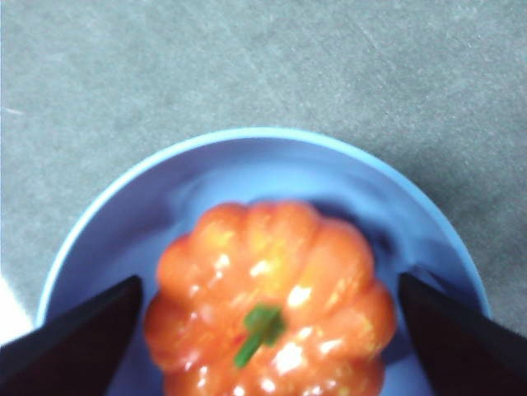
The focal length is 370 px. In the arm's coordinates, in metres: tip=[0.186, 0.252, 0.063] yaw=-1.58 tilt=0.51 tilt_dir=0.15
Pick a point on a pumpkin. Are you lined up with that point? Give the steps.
Pumpkin: at (268, 302)
Where the gripper would land: (273, 286)
Offset right in the image: about 0.000 m
Offset up in the image: about -0.003 m
Image right, in the arm's axes = (cos(yaw), sin(yaw)) = (cos(-1.58), sin(-1.58)) = (-0.009, -1.000)
Image up, in the arm's axes = (-sin(yaw), cos(yaw)) = (1.000, -0.009)
Move = offset right * image right + offset up * image up = 0.000 * (-0.009, -1.000) + (-0.003) * (1.000, -0.009) = (-0.003, 0.000) m
New position = tip + move = (0.186, 0.252) + (-0.003, 0.000) = (0.183, 0.252) m
Length of the move = sqrt((-0.003)^2 + 0.000^2) = 0.003 m
Lined up (within 0.02 m)? 0.003 < 0.02, so yes
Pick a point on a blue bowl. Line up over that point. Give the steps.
Blue bowl: at (106, 223)
Where the gripper would land: (273, 286)
Offset right in the image: about -0.052 m
Offset up in the image: about 0.020 m
Image right, in the arm's axes = (cos(yaw), sin(yaw)) = (cos(-1.58), sin(-1.58)) = (-0.009, -1.000)
Image up, in the arm's axes = (-sin(yaw), cos(yaw)) = (1.000, -0.009)
Move = offset right * image right + offset up * image up = -0.052 * (-0.009, -1.000) + 0.020 * (1.000, -0.009) = (0.020, 0.052) m
New position = tip + move = (0.186, 0.252) + (0.020, 0.052) = (0.206, 0.304) m
Length of the move = sqrt(0.020^2 + 0.052^2) = 0.056 m
Already lined up (within 0.02 m)? 0.056 >= 0.02, so no
